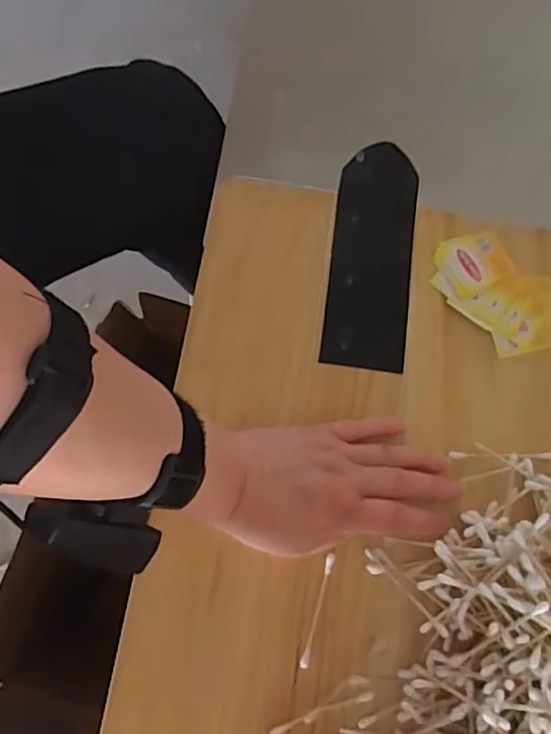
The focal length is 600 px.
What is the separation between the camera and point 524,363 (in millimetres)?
436

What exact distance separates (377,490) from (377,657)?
4.33 inches

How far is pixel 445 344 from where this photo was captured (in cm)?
44.3

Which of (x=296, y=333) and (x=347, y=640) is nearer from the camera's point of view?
(x=347, y=640)

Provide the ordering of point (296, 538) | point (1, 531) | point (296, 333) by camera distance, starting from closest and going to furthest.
point (296, 538) → point (296, 333) → point (1, 531)

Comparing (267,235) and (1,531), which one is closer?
(267,235)

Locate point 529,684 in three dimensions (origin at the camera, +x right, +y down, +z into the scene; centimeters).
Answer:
(14.3, 17.9, 34.4)

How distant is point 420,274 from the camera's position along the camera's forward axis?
1.482 ft

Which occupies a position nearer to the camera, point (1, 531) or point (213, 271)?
point (213, 271)

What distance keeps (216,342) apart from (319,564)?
0.559ft

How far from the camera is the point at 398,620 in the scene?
40.0 centimetres

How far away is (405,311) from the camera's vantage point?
448mm

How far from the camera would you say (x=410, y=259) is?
455mm

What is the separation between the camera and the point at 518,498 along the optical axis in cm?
40.6

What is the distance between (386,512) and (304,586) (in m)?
0.08

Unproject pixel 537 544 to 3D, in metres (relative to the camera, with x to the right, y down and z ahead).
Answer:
(0.160, 0.108, 0.371)

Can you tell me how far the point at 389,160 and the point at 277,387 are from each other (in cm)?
20.2

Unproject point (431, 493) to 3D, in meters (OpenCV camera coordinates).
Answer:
(0.104, 0.084, 0.405)

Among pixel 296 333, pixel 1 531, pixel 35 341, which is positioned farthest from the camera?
pixel 1 531

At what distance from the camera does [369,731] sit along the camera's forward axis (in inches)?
15.16

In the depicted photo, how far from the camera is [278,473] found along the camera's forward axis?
0.38m

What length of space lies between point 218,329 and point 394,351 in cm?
12.9

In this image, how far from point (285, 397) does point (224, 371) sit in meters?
0.05
